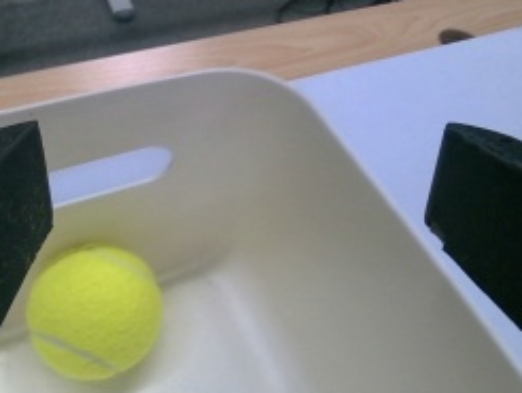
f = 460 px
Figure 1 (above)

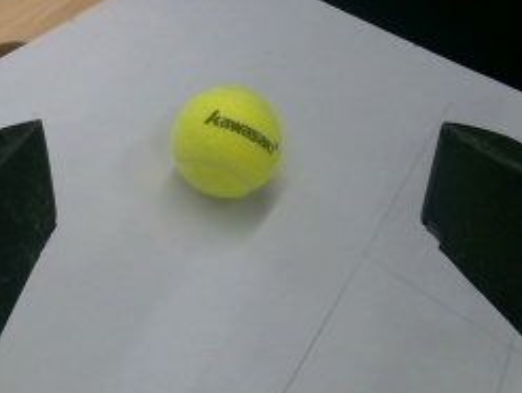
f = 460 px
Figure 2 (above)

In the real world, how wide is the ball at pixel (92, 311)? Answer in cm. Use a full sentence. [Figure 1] The ball at pixel (92, 311) is approximately 6.5 centimetres in width.
